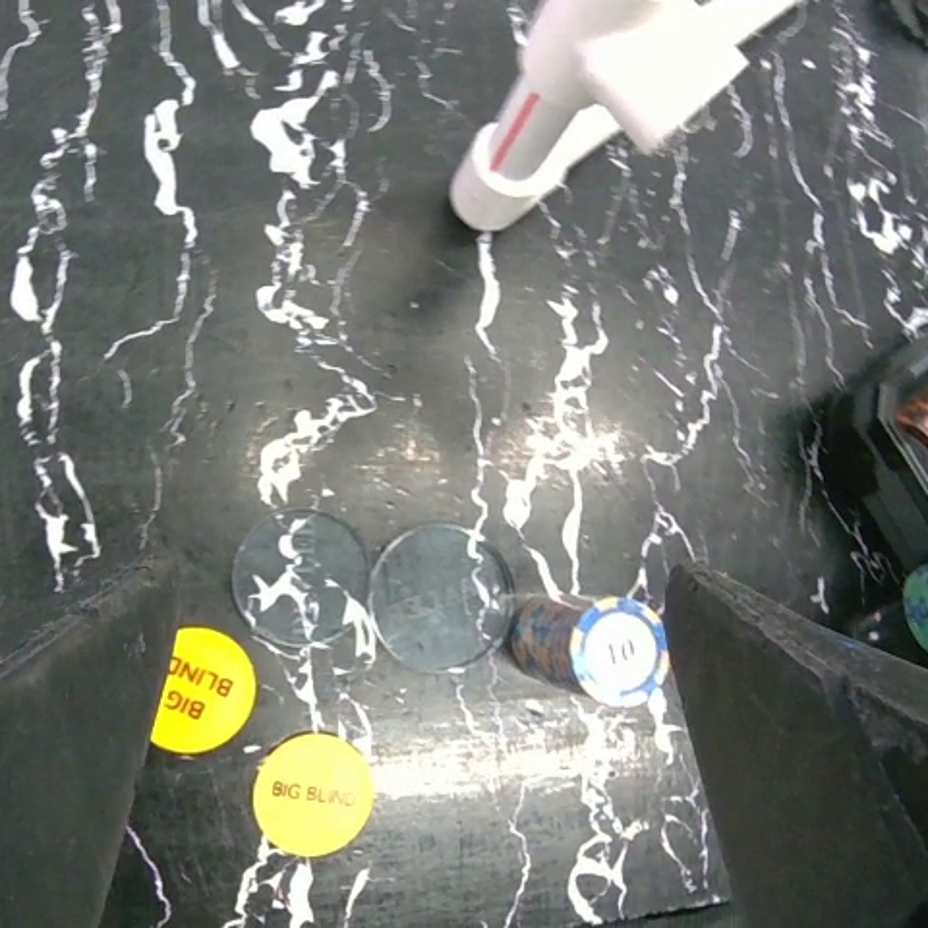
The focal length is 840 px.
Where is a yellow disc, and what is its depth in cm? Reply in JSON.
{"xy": [312, 787], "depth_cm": 33.7}
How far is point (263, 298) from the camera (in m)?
0.362
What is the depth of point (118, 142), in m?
0.356
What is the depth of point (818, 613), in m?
0.403
